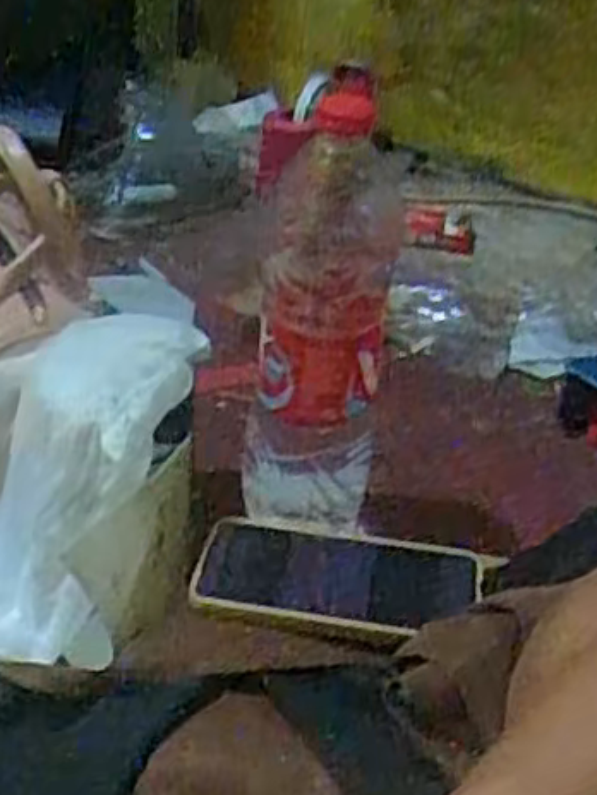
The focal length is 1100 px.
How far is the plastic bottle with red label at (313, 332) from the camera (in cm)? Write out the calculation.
Endpoints: (352, 80), (296, 522)
True span ≈ 28.3 cm
Apparent span = √((352 − 296)² + (522 − 80)²) = 446 px
Depth = focal length × true span ÷ apparent span = 1100 × 28.3 ÷ 446 = 69.8 cm
